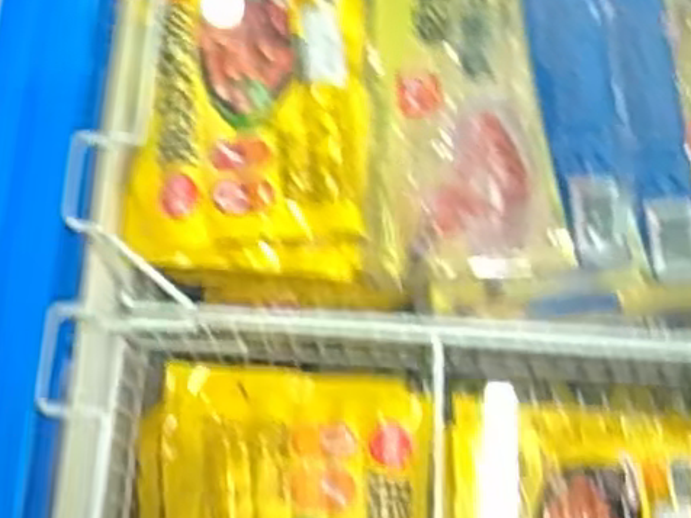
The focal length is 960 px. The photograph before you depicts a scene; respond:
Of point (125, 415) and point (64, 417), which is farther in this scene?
point (125, 415)

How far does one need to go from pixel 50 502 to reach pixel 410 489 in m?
0.227

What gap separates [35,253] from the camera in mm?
568

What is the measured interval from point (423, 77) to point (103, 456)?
347mm

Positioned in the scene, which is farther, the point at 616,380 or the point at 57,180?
the point at 616,380

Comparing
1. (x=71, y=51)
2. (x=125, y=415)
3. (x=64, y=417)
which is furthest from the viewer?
(x=125, y=415)

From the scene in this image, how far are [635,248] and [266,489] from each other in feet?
0.959

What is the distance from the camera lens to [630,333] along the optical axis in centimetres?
66.7

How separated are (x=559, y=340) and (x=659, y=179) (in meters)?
0.131

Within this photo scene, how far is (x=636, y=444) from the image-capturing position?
640 millimetres

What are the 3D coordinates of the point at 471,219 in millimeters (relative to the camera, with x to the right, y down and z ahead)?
(85, -27, 653)

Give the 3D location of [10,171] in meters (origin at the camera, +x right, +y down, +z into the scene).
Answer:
(-0.207, -0.054, 0.590)

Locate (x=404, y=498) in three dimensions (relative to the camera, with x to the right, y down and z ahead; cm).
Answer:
(3.8, 15.5, 62.3)

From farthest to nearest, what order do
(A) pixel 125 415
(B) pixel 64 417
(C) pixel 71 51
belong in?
(A) pixel 125 415 → (C) pixel 71 51 → (B) pixel 64 417

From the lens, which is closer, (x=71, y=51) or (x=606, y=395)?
(x=71, y=51)

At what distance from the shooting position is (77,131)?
591 millimetres

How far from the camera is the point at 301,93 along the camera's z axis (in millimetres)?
650

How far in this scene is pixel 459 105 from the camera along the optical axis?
68.8 centimetres

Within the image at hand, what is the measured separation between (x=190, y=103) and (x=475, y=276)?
0.747 ft

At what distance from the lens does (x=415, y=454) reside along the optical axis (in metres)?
0.634

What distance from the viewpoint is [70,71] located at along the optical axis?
0.602 meters

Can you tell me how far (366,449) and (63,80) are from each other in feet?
1.004

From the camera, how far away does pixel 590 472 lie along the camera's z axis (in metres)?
0.630
